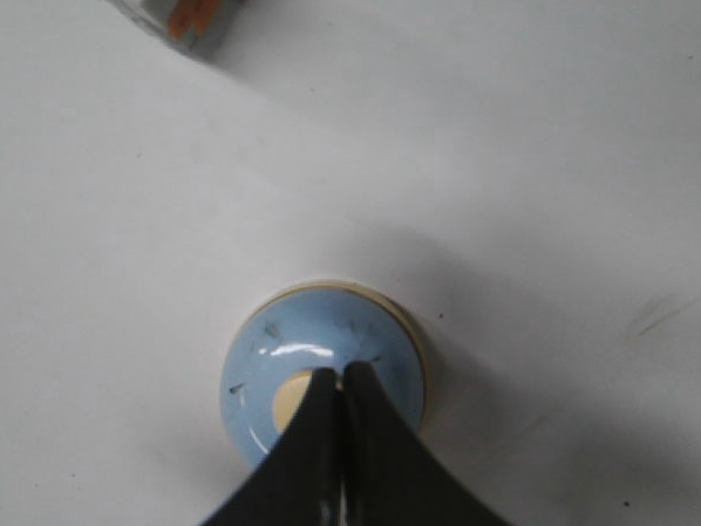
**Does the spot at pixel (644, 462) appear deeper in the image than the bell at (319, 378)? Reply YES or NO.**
YES

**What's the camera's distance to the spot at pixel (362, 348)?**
6.0 inches

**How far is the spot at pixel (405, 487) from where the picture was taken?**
2.9 inches

